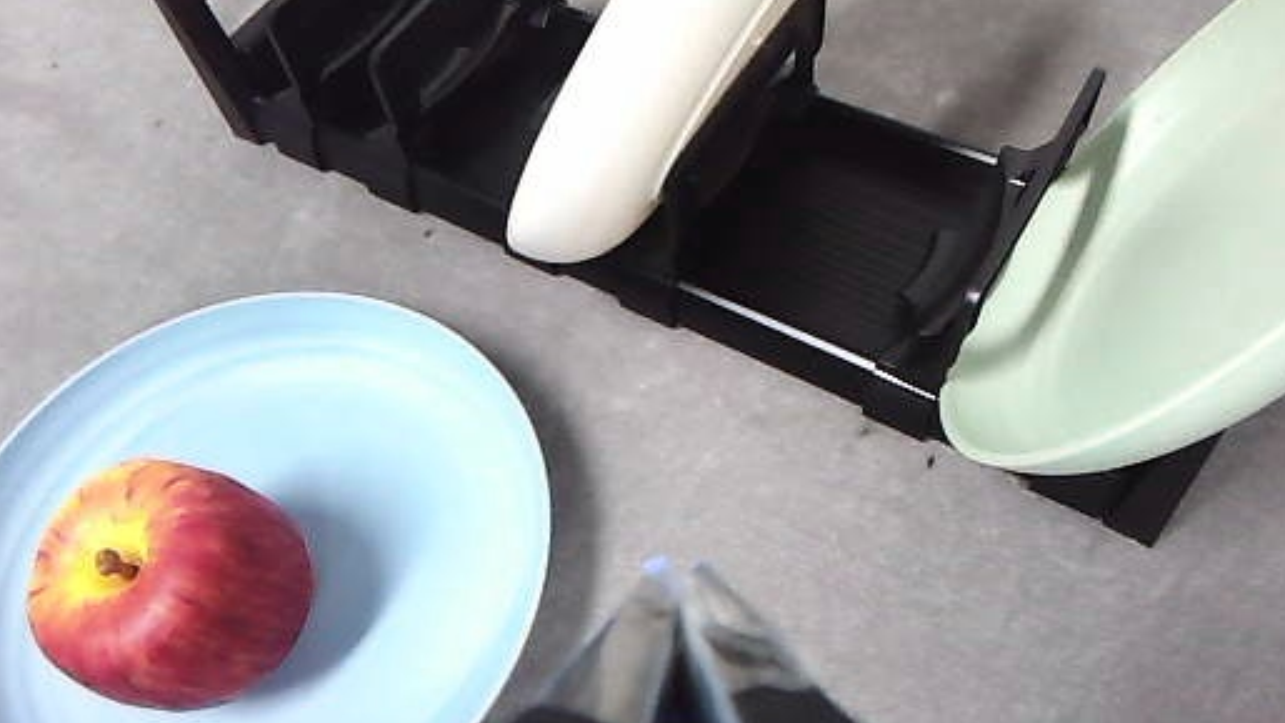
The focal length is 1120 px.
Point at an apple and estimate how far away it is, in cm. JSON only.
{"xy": [173, 581], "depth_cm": 30.5}
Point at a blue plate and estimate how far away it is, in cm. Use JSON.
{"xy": [346, 406], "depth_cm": 40.2}
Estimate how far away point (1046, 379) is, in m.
0.351
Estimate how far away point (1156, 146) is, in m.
0.386
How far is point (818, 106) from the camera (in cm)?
44.1
